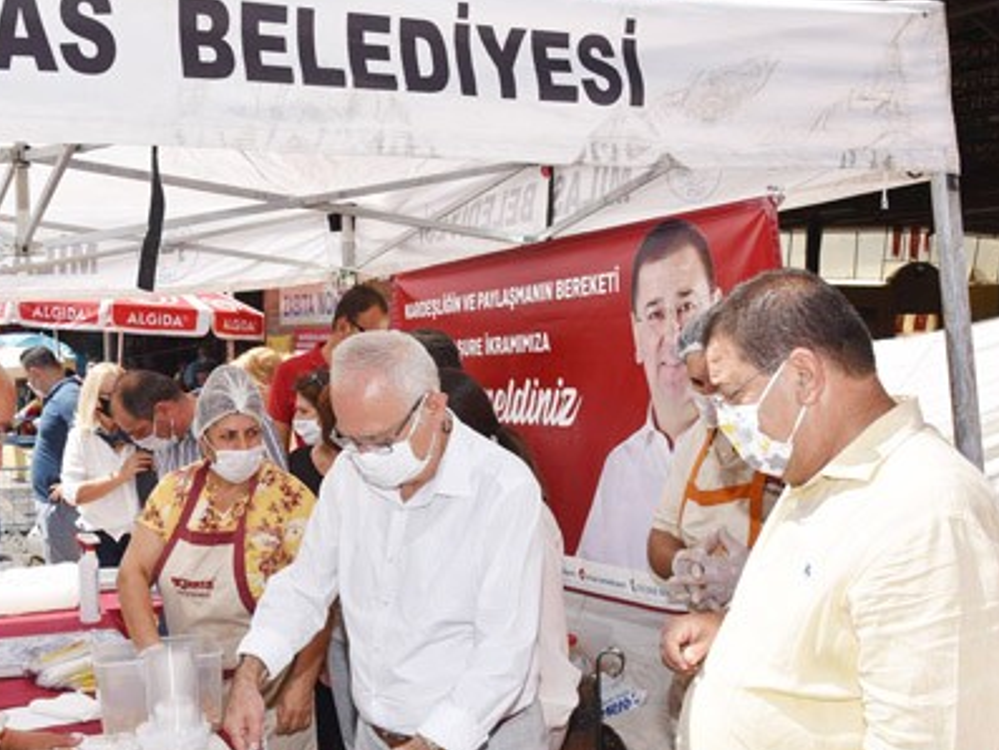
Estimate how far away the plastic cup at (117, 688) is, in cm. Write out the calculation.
Edges: (114, 642), (125, 734)
Actual span ≈ 20.2 cm
Apparent span = √((125 − 114)² + (734 − 642)²) = 93 px
Focal length ≈ 1170 px
Depth = focal length × actual span / apparent span = 1170 × 20.2 / 93 = 254.1 cm
